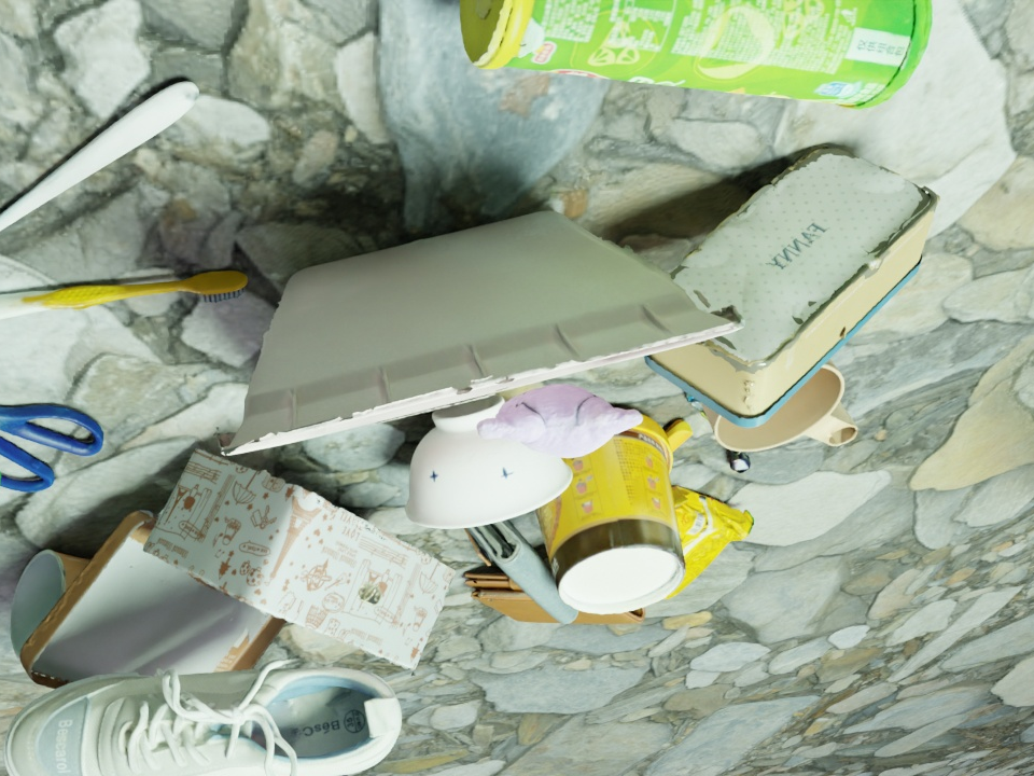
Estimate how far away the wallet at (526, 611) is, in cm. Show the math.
Edge pixels: (462, 574), (642, 621)
True span ≈ 16.5 cm
Span in the image = √((642 − 462)² + (621 − 574)²) = 186 px
Focal length ≈ 990 px
Depth = focal length × true span / span in the image = 990 × 16.5 / 186 = 87.8 cm
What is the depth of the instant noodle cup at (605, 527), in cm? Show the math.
Edge pixels: (643, 417), (643, 607)
True span ≈ 14.2 cm
Span in the image = 607 − 417 = 190 px
Depth = focal length × true span / span in the image = 990 × 14.2 / 190 = 74.0 cm
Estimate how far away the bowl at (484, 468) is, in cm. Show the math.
Edge pixels: (409, 473), (572, 473)
True span ≈ 11.1 cm
Span in the image = 572 − 409 = 163 px
Depth = focal length × true span / span in the image = 990 × 11.1 / 163 = 67.4 cm
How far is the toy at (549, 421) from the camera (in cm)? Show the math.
Edge pixels: (477, 429), (642, 416)
True span ≈ 9.1 cm
Span in the image = √((642 − 477)² + (429 − 416)²) = 166 px
Depth = focal length × true span / span in the image = 990 × 9.1 / 166 = 54.3 cm
